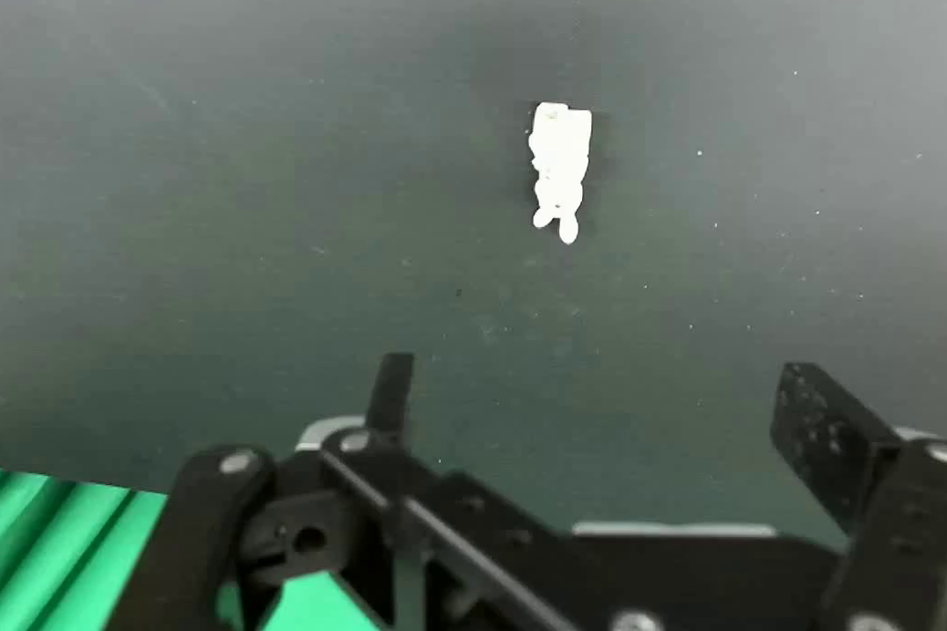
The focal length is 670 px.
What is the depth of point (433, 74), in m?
0.455
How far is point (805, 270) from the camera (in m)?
0.515
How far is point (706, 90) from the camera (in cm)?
44.4
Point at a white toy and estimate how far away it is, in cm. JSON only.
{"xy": [561, 159], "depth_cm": 45.2}
